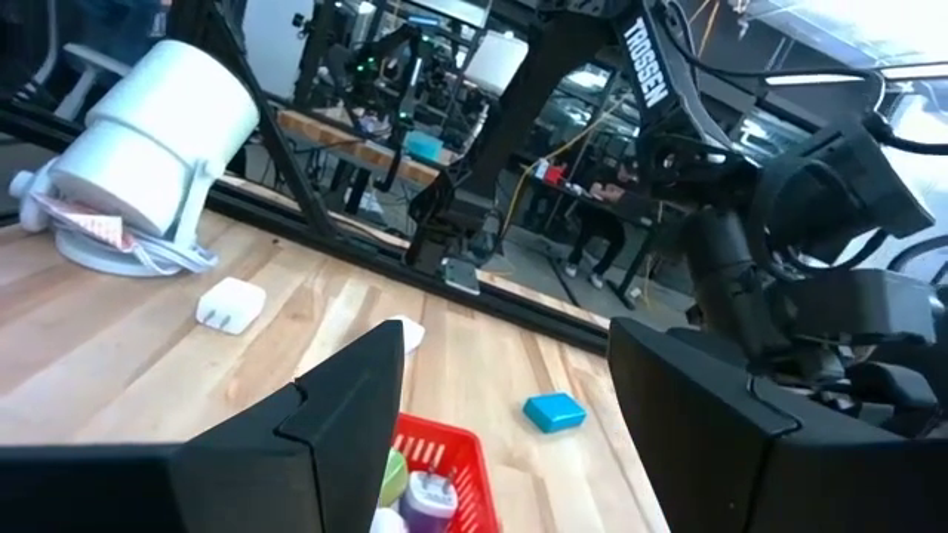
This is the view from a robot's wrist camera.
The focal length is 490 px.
Input: can u tell if the white charger seen at [231, 302] is left or right of gripper
Reply in plain English.
Output: From the hand's current position, the white charger seen at [231, 302] is to the left.
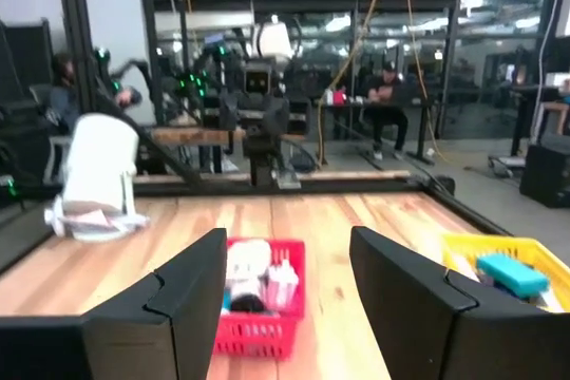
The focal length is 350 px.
Input: can u tell if the red tray seen at [252, 334] is left or right of gripper
Reply in plain English.
Output: From the hand's current position, the red tray seen at [252, 334] is to the left.
